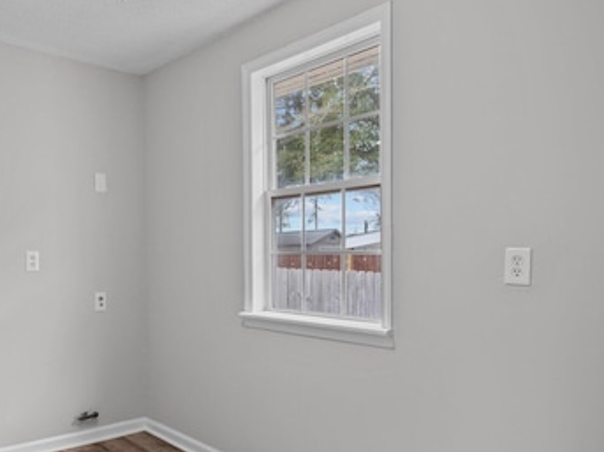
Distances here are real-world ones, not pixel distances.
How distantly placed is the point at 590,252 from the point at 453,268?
1.48ft

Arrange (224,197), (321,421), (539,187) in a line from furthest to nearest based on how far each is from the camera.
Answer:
(224,197), (321,421), (539,187)

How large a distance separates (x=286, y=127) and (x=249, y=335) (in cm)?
114

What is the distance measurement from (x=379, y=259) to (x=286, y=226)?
63 centimetres

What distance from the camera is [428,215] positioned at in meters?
2.23

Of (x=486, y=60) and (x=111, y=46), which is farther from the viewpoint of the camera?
(x=111, y=46)

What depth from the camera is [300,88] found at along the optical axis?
2873mm

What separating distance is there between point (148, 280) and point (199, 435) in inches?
43.8

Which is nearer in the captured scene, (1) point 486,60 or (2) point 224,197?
(1) point 486,60

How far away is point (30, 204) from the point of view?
10.2 ft

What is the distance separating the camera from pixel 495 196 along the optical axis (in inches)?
80.7

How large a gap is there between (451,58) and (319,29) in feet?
2.34

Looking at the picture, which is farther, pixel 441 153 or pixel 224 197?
pixel 224 197

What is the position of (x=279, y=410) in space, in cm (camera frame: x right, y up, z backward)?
(-13, -94, -274)

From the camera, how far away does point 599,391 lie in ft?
5.88

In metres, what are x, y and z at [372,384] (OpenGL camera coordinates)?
(0.29, -0.68, -2.36)

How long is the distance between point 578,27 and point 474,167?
1.70ft

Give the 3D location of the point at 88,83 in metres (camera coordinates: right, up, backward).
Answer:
(-1.40, 0.94, -3.43)

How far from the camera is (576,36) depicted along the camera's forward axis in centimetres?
189

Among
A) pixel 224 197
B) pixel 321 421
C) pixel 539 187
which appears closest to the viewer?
pixel 539 187

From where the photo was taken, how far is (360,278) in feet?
8.40

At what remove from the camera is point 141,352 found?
11.9ft

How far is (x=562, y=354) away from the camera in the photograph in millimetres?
1868
